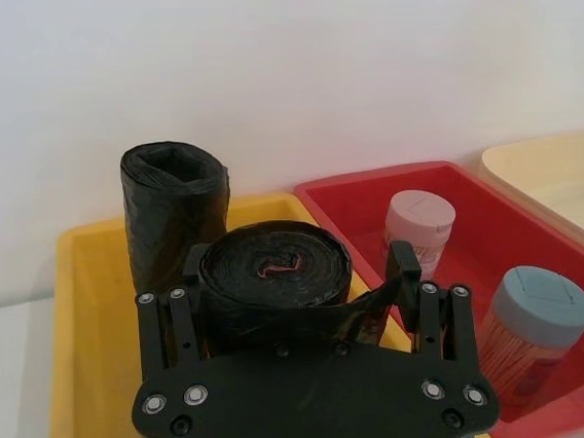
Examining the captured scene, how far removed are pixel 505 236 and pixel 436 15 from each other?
0.209 m

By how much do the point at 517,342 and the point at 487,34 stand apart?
30.3 cm

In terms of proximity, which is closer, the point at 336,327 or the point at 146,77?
the point at 336,327

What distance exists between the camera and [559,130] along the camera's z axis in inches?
20.39

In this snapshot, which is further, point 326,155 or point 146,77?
point 326,155

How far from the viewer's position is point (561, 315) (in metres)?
0.234

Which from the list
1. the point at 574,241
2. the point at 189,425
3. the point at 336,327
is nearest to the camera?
the point at 189,425

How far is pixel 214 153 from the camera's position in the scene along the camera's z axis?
31.7cm

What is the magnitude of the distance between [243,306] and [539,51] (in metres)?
0.471

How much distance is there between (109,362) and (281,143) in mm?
210

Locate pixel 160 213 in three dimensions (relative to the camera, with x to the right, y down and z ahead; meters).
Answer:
(-0.057, -0.002, 0.176)

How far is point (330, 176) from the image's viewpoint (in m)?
0.379

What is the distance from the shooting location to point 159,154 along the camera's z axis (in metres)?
0.191

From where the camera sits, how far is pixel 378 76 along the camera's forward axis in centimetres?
35.7

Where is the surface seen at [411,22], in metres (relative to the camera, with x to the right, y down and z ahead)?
(0.104, -0.172, 0.348)

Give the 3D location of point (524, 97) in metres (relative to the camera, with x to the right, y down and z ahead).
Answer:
(0.267, -0.140, 0.460)

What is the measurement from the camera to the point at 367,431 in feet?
0.316

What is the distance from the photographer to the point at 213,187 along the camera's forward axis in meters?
0.176

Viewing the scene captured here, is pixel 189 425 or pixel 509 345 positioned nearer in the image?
pixel 189 425

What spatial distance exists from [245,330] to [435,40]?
0.342 meters

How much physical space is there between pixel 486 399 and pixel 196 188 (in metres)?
0.130

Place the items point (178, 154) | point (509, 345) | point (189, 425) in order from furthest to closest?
point (509, 345) → point (178, 154) → point (189, 425)

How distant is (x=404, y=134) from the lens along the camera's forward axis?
0.399 metres
